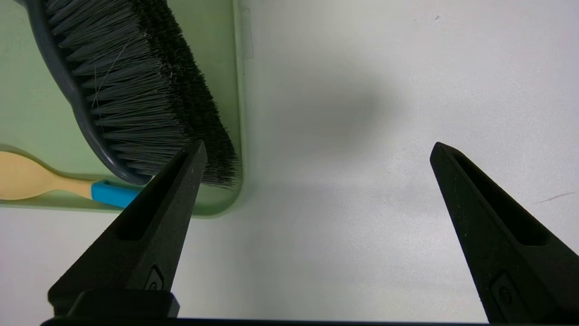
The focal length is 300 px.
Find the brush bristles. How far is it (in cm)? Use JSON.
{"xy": [145, 91], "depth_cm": 15.8}
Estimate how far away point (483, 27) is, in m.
0.18
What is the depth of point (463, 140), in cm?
18.9
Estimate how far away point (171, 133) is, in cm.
15.5
